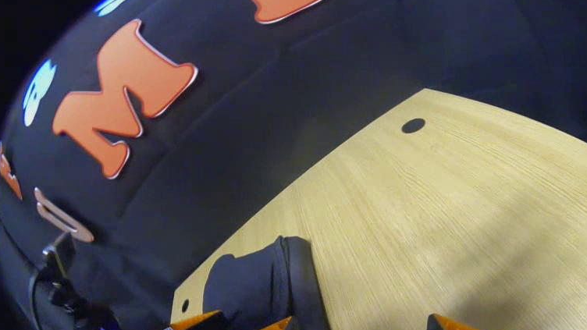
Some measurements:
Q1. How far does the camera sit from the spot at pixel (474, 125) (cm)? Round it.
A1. 31 centimetres or so.

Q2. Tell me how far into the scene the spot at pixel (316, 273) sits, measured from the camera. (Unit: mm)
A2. 317 millimetres from the camera.

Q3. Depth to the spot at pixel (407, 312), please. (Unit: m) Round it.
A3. It's about 0.18 metres away.

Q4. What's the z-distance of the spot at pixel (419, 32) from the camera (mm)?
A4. Roughly 444 millimetres from the viewpoint.

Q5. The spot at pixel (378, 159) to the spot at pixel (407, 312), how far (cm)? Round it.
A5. Roughly 30 centimetres in a straight line.

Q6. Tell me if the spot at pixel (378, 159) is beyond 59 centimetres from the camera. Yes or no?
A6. No.

